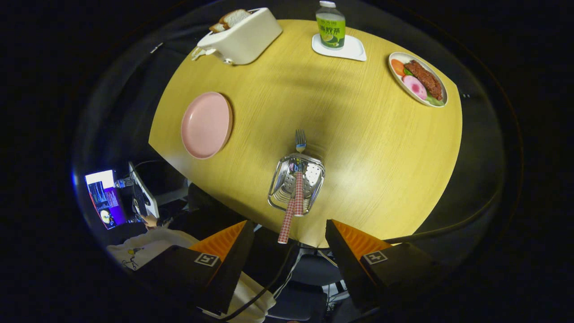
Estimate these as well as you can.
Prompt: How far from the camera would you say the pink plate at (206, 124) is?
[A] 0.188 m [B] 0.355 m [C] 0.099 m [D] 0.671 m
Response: B

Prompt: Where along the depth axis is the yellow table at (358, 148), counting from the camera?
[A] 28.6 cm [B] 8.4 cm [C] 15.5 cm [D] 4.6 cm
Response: A

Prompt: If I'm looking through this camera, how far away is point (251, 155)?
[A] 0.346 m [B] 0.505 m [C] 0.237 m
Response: A

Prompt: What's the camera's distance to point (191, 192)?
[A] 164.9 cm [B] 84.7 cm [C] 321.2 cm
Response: B

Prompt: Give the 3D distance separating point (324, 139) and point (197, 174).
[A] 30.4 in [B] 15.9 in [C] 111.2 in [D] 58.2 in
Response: B

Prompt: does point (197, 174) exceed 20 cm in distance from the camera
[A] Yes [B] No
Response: A

